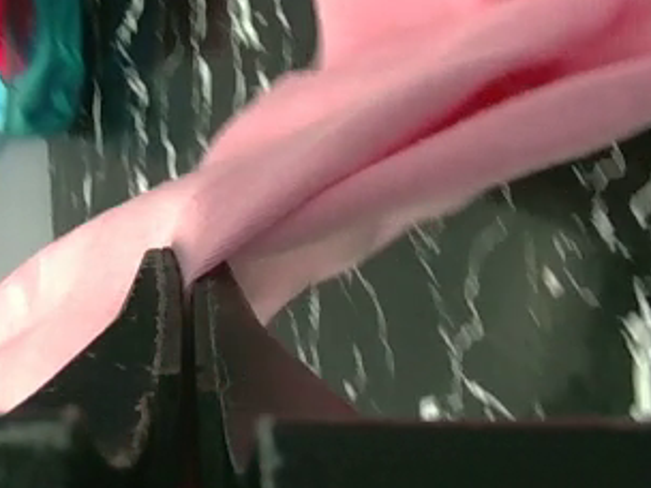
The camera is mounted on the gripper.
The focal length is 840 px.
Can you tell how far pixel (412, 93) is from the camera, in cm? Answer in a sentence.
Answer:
The depth of pixel (412, 93) is 18.3 cm.
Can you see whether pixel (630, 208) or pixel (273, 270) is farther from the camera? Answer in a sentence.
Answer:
Between pixel (273, 270) and pixel (630, 208), the one that lies farther from the camera is pixel (630, 208).
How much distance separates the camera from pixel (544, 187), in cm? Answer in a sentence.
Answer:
The camera sees pixel (544, 187) at a depth of 30.3 cm.
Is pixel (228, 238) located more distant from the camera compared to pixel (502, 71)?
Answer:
Nope.
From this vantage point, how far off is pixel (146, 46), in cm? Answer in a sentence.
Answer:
Pixel (146, 46) appears at a camera distance of 57.0 cm.
